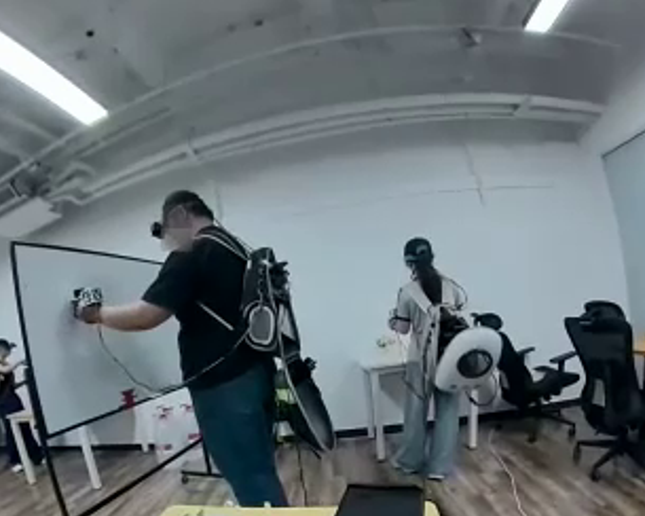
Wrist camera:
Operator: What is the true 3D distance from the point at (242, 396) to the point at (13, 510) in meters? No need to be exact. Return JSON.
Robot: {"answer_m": 2.6}
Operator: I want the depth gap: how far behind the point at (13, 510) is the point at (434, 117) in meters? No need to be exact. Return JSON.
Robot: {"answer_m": 2.0}
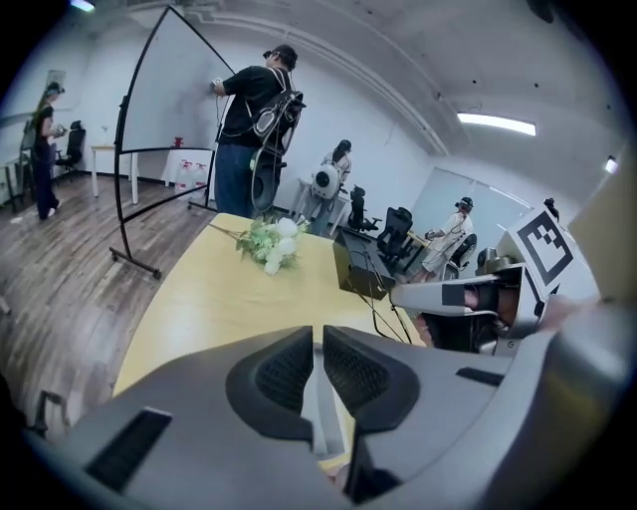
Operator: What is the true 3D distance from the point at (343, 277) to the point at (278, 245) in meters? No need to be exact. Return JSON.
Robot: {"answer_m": 0.2}
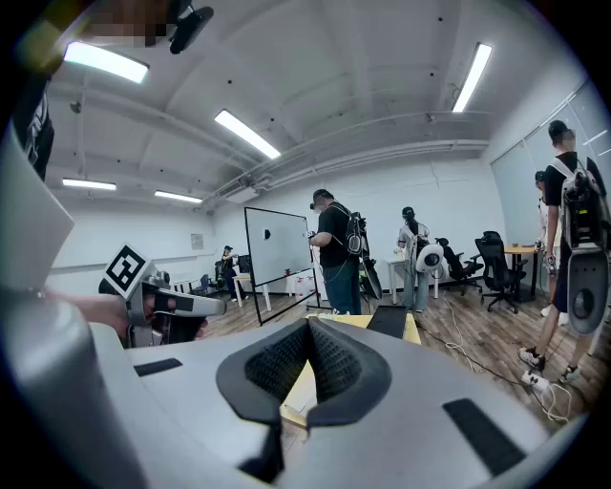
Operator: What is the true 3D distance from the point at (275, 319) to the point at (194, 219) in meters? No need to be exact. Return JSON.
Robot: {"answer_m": 4.7}
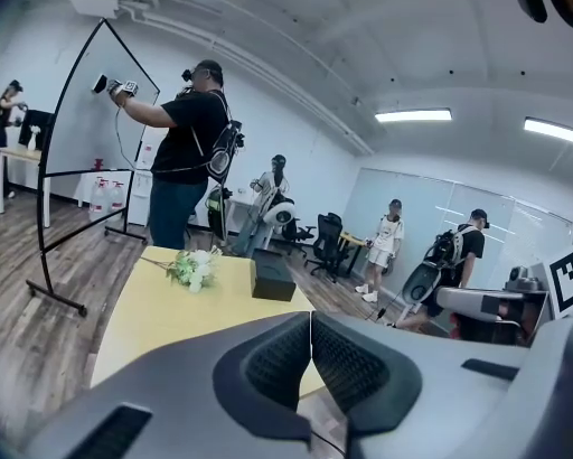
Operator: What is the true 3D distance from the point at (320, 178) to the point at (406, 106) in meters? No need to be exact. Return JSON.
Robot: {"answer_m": 2.5}
